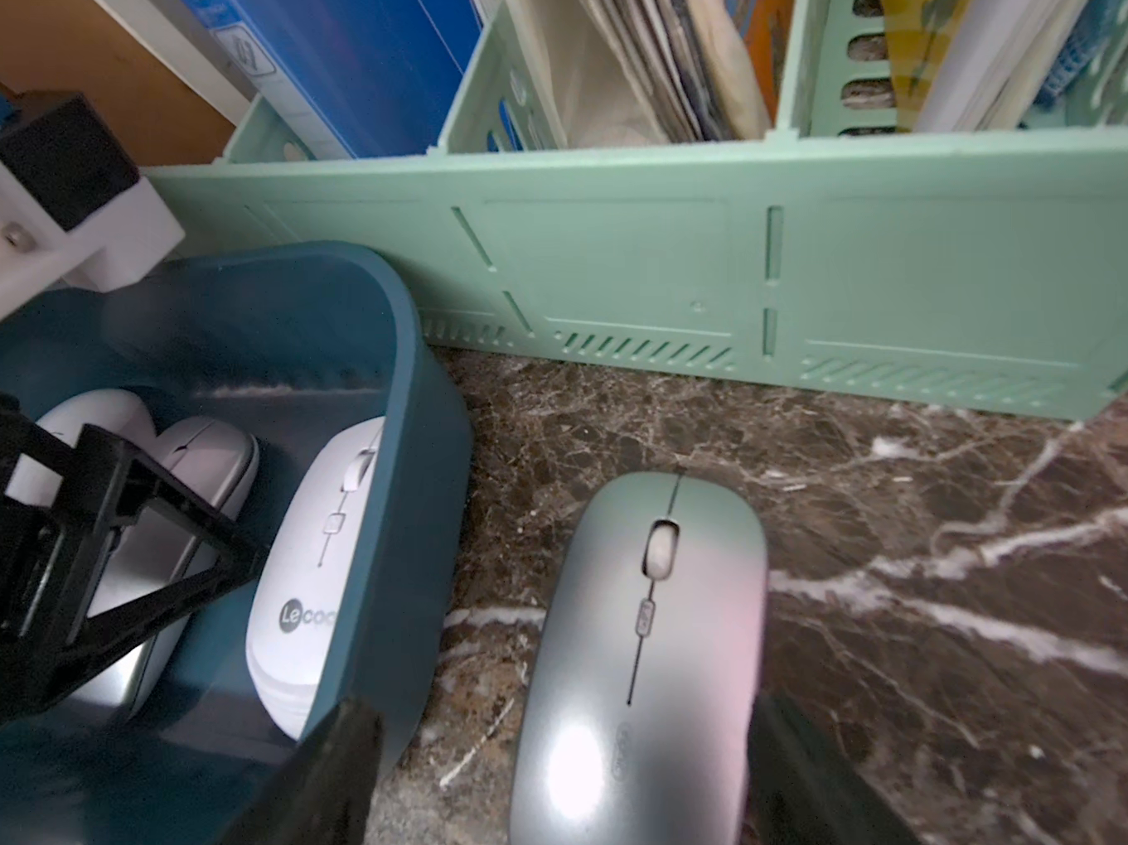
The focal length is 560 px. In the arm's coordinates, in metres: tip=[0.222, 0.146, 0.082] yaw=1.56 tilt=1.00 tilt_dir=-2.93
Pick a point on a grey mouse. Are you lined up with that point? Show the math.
Grey mouse: at (646, 673)
Going straight down, the gripper lands at: (620, 732)
Error right in the picture ≈ 0.007 m
Error up in the picture ≈ 0.012 m
Picture right, in the arm's axes = (cos(yaw), sin(yaw)) = (cos(1.56), sin(1.56)) = (0.011, 1.000)
Picture up, in the arm's axes = (-sin(yaw), cos(yaw)) = (-1.000, 0.011)
Move = error right × picture right + error up × picture up = 0.007 × (0.011, 1.000) + 0.012 × (-1.000, 0.011) = (-0.012, 0.007) m
Goal = tip + move = (0.222, 0.146) + (-0.012, 0.007) = (0.210, 0.153) m
Distance to move = √((-0.012)² + 0.007²) = 0.014 m
Lined up (within 0.02 m)? 0.014 < 0.02, so yes
